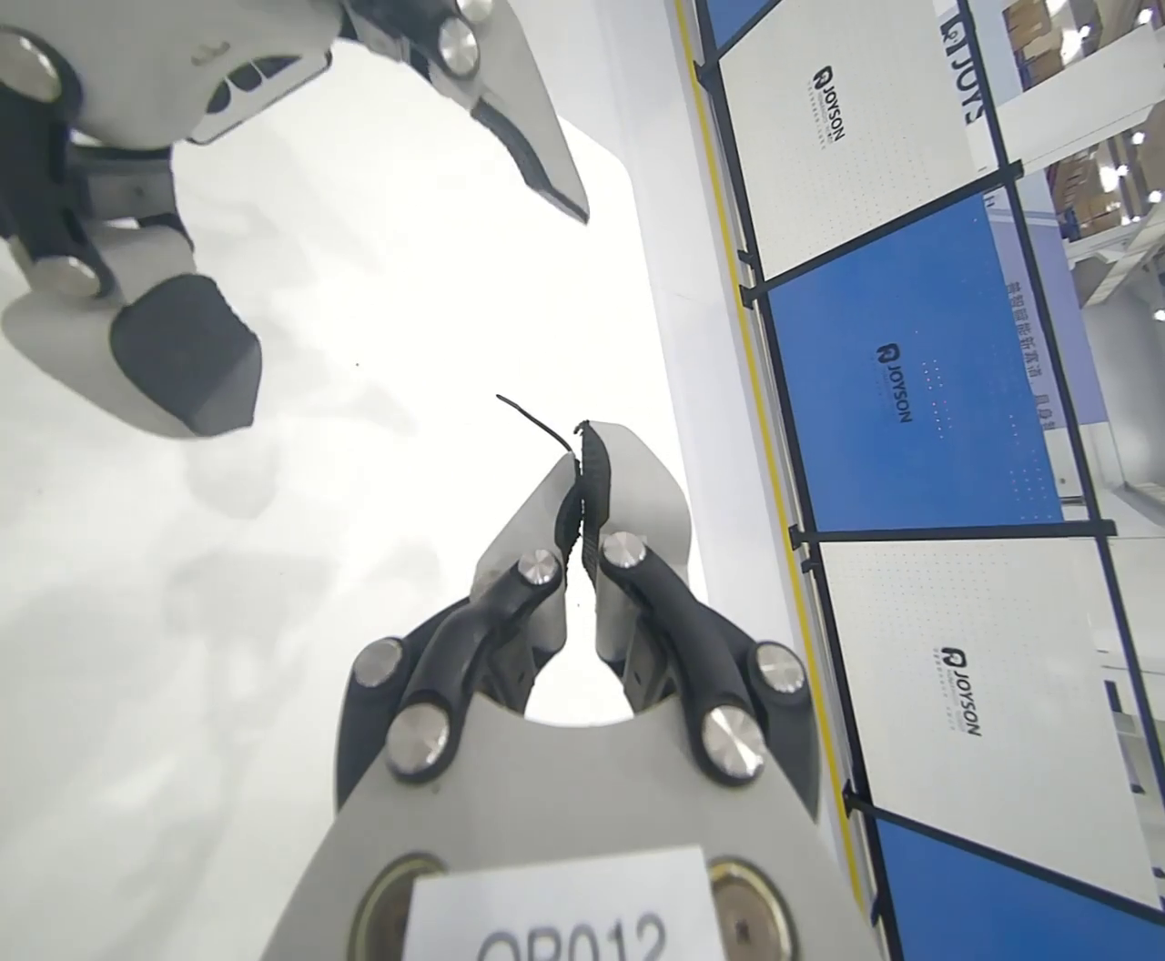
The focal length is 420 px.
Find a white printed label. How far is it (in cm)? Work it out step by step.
Pixel: (556, 911)
Endpoints: (410, 903), (712, 903)
Span in the image = 712 − 410 = 302 px
True span ≈ 3.2 cm
Depth = focal length × true span ÷ span in the image = 420 × 3.2 ÷ 302 = 4.5 cm
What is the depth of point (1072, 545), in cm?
141.1
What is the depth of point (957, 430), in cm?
167.1
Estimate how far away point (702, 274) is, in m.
1.961
